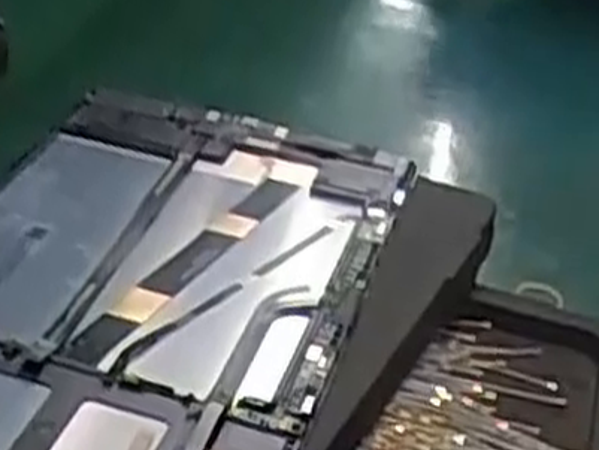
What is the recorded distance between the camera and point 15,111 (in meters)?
0.574

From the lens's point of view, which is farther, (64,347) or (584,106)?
(584,106)

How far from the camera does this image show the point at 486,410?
1.367 feet

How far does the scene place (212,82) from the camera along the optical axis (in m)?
1.545

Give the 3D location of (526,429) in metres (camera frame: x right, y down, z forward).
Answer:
(0.077, 0.070, 0.409)

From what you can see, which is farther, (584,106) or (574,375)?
(584,106)

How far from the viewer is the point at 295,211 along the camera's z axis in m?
0.457

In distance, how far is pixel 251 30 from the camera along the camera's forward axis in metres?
1.385

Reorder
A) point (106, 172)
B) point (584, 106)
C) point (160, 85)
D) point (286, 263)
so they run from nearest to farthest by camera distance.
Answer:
point (286, 263) → point (106, 172) → point (584, 106) → point (160, 85)

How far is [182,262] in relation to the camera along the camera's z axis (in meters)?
0.415

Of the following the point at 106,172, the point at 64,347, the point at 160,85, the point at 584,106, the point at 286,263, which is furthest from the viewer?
the point at 160,85

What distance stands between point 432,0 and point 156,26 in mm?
645

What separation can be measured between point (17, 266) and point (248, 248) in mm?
84

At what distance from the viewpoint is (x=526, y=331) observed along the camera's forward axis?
460 mm

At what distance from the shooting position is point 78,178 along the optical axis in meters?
0.454

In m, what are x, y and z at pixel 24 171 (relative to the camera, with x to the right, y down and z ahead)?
(-0.107, -0.021, 0.451)

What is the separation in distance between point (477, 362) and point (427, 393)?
33mm

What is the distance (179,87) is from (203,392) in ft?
4.110

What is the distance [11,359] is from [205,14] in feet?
3.601

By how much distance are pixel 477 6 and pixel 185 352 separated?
1.966 feet

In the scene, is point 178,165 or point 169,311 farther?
point 178,165

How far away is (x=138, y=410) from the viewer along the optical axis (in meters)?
0.350

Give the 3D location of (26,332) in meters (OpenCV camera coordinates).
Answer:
(-0.087, 0.034, 0.367)
